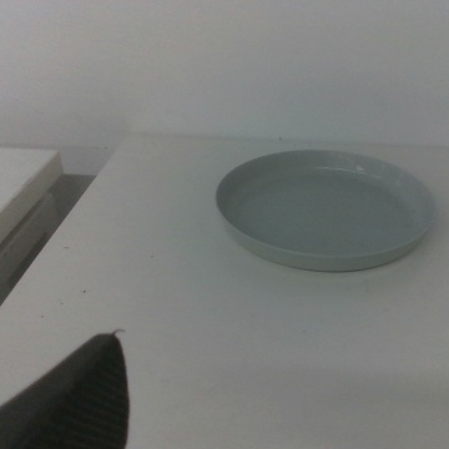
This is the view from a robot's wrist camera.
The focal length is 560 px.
- What is the fingertip distance to the grey bowl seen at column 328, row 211? [cm] Reply in plain English.
- My estimate: 36.8 cm.
